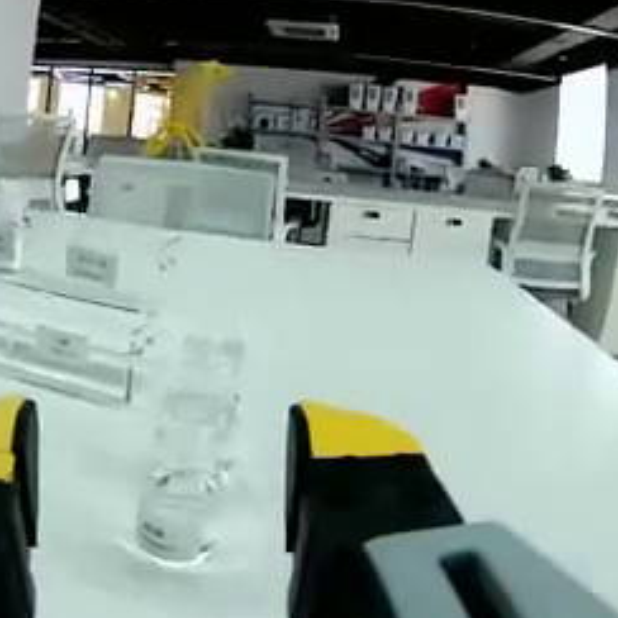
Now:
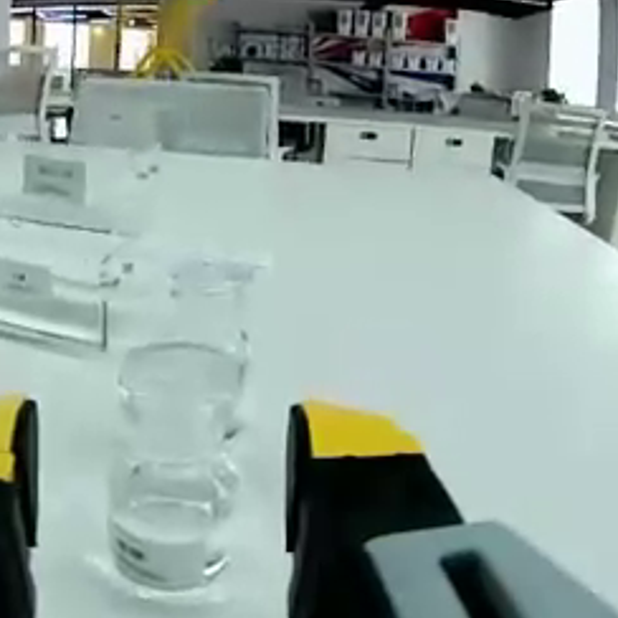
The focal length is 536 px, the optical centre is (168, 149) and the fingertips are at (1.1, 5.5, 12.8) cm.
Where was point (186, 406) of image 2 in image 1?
[193, 433]
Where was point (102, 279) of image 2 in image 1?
[130, 348]
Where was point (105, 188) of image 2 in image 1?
[133, 277]
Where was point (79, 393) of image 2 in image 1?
[106, 433]
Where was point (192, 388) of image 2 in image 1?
[199, 422]
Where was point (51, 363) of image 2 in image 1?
[83, 409]
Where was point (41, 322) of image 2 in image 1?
[77, 379]
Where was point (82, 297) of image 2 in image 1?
[113, 362]
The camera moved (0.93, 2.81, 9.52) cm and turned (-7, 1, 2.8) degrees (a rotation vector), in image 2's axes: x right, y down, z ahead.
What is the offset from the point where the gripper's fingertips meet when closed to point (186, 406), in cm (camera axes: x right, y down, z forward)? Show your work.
In image 1: (193, 433)
Lens distortion: too large to triangulate
Estimated depth ≈ 14.2 cm
Right of the camera ≈ 0.5 cm
Down from the camera ≈ 7.4 cm
From the fingertips = (right, down, depth) − fingertips = (0.5, 7.4, 14.2) − (1.1, 5.5, 12.8) = (-0.6, 1.9, 1.4) cm
Is that point where the fingertips would close? no
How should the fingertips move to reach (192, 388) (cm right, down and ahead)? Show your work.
In image 1: (199, 422)
Lens distortion: too large to triangulate
Estimated depth ≈ 14.4 cm
Right of the camera ≈ 0.7 cm
Down from the camera ≈ 6.9 cm
From the fingertips = (right, down, depth) − fingertips = (0.7, 6.9, 14.4) − (1.1, 5.5, 12.8) = (-0.4, 1.4, 1.6) cm
Is that point where the fingertips would close? no
